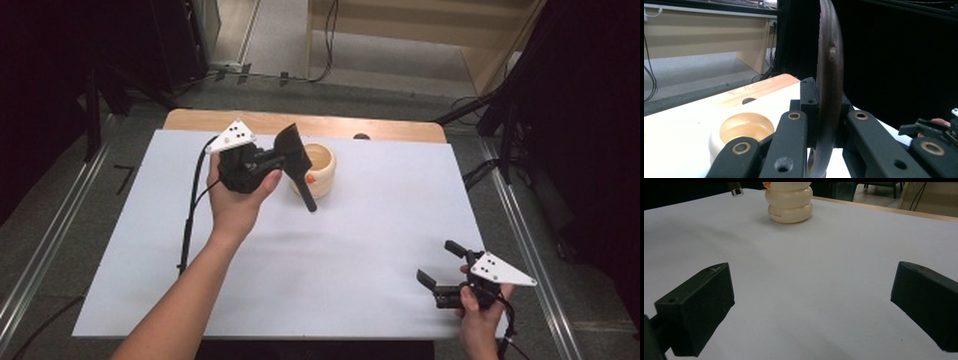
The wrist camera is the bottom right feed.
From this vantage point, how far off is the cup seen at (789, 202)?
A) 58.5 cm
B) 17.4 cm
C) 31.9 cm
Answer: C)
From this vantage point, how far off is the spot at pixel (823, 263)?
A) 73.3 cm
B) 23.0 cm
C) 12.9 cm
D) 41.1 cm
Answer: B)
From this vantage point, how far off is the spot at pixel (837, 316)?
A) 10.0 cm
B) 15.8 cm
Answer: B)
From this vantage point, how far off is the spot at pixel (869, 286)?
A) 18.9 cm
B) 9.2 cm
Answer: A)
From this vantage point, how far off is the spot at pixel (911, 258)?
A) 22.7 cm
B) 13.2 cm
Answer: A)
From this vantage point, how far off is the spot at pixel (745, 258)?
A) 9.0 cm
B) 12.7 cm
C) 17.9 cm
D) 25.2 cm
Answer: D)
